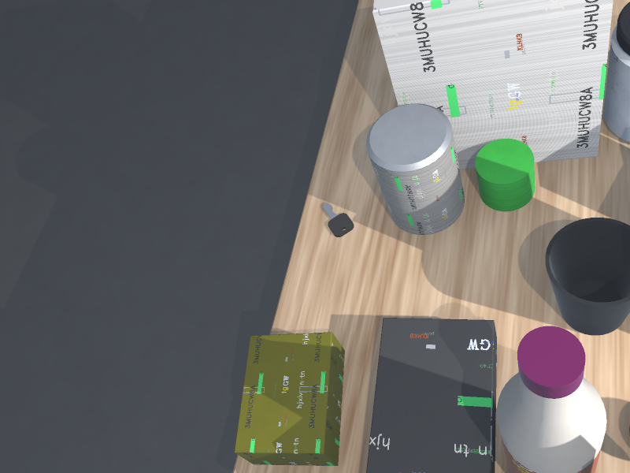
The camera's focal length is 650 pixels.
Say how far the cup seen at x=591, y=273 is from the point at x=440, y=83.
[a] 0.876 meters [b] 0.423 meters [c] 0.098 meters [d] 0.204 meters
[d] 0.204 meters
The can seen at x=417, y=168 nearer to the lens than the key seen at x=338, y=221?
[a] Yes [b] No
[a] Yes
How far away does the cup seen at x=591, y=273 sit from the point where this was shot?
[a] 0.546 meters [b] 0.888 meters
[a] 0.546 meters
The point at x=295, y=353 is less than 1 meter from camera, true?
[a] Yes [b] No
[a] Yes
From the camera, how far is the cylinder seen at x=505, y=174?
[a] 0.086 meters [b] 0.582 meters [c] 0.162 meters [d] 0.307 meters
[b] 0.582 meters
